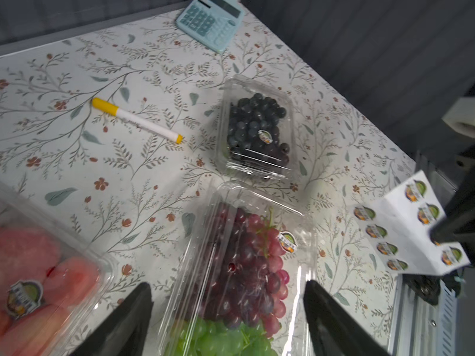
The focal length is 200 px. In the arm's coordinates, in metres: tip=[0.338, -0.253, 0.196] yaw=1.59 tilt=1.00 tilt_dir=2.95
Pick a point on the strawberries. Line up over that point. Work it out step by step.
Strawberries: at (3, 256)
Going straight down, the gripper lands at: (183, 291)
Error right in the picture ≈ -0.155 m
Error up in the picture ≈ 0.024 m
Picture right, in the arm's axes = (cos(yaw), sin(yaw)) = (cos(1.59), sin(1.59)) = (-0.019, 1.000)
Picture up, in the arm's axes = (-sin(yaw), cos(yaw)) = (-1.000, -0.019)
Move = error right × picture right + error up × picture up = -0.155 × (-0.019, 1.000) + 0.024 × (-1.000, -0.019) = (-0.021, -0.155) m
Target = tip + move = (0.338, -0.253) + (-0.021, -0.155) = (0.317, -0.408) m
Distance to move = √((-0.021)² + (-0.155)²) = 0.156 m
Already lined up (within 0.02 m)? 0.156 ≥ 0.02, so no
